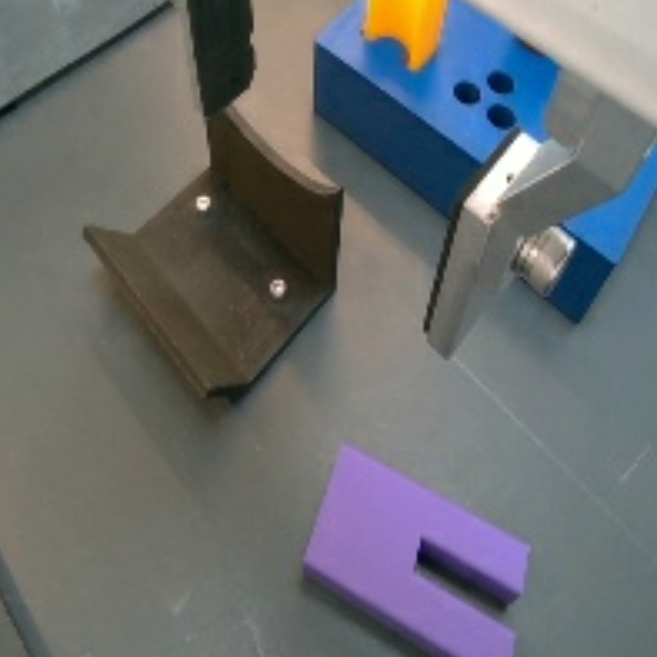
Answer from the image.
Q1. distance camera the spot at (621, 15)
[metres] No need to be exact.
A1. Estimated at 0.06m.

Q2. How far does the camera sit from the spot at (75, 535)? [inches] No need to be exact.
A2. Estimated at 11in.

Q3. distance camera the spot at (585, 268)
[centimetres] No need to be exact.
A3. That's 32cm.

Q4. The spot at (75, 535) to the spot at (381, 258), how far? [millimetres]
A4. approx 225mm

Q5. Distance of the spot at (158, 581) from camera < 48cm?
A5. yep

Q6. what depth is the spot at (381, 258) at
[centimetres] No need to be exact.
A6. Somewhere near 36cm.

